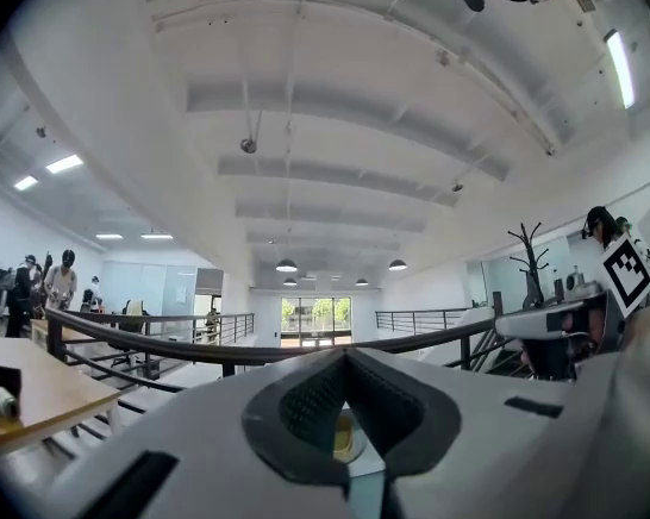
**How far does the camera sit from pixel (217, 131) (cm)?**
About 232.3 cm.

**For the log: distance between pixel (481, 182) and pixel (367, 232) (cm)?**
They're about 329.7 cm apart.

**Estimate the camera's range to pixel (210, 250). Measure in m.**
Its depth is about 3.471 m.

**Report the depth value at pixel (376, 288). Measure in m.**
The depth is 6.567 m.

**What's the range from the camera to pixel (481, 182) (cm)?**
Maybe 307.2 cm.

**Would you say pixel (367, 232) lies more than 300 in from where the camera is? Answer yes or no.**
No

